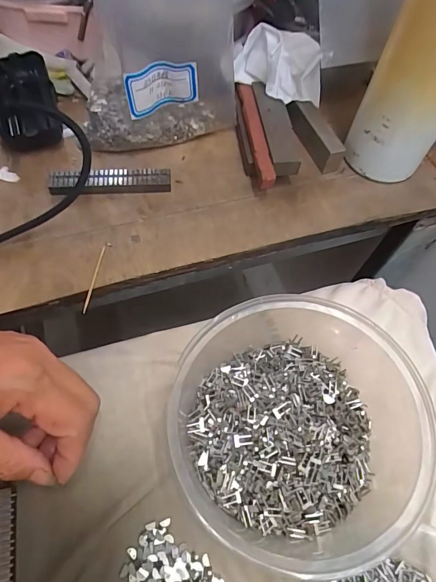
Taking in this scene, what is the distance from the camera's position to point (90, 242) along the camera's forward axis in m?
0.299

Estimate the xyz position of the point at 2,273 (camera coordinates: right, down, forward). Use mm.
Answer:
(-157, -13, 282)

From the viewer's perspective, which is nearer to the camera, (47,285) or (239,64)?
(47,285)

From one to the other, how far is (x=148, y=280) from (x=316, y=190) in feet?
0.552

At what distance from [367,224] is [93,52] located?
0.293 meters

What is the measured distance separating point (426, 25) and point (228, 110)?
170 mm

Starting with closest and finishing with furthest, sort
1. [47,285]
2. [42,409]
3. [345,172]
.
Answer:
[42,409]
[47,285]
[345,172]

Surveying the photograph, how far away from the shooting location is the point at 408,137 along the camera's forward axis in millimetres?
313

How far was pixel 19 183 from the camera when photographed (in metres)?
0.325

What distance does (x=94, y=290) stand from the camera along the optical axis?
0.286 metres

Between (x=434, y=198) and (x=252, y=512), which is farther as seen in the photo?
(x=434, y=198)

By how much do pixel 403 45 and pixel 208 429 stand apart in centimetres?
28.4

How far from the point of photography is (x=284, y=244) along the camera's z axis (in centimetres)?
31.7

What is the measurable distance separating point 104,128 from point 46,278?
14.3 cm

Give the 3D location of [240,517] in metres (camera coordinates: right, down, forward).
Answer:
(0.012, 0.119, 0.204)

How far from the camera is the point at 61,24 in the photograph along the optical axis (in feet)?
1.140

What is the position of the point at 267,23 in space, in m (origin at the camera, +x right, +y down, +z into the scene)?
(0.042, -0.227, 0.329)

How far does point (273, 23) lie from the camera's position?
0.329 meters

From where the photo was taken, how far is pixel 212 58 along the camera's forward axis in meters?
0.342

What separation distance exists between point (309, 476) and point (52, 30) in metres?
0.419

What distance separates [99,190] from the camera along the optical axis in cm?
32.3

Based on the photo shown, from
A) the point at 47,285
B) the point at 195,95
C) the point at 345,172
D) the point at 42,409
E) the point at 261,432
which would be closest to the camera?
the point at 42,409

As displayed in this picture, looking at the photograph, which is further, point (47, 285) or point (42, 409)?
point (47, 285)
